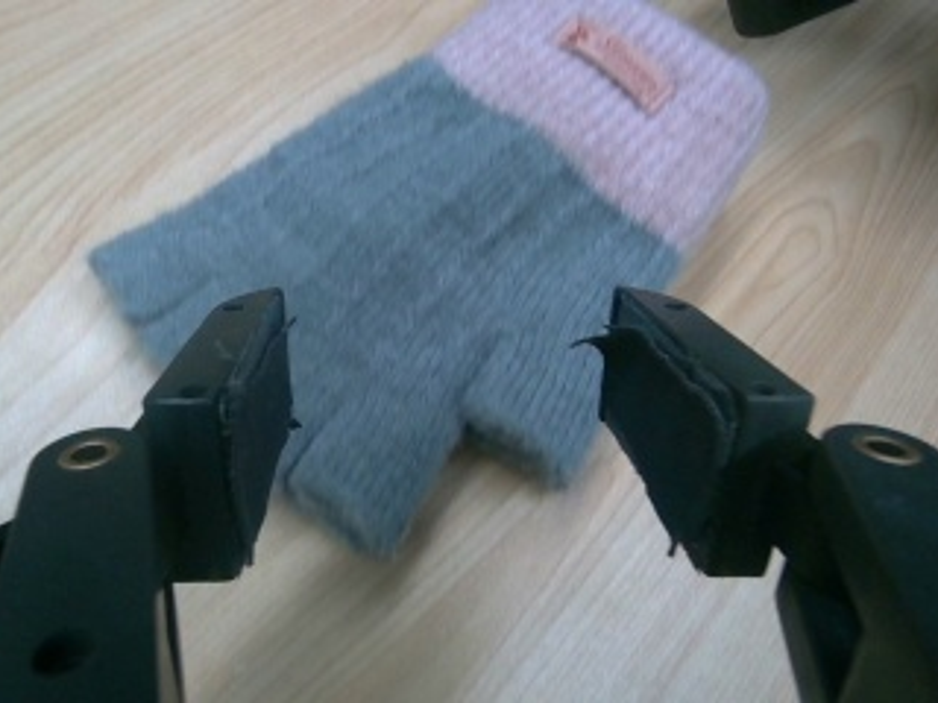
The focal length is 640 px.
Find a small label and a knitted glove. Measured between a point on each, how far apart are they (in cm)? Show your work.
Small label: at (587, 36), depth ≈ 15.6 cm
Knitted glove: at (447, 227), depth ≈ 14.9 cm
Gap across the image ≈ 6.0 cm
Depth gap = 15.6 - 14.9 = 0.7 cm
Distance = sqrt(gap across the image^2 + depth gap^2) = sqrt(6.0^2 + 0.7^2) = 6.0 cm
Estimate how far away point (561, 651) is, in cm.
13.5
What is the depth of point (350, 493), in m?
0.136
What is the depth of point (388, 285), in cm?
14.7
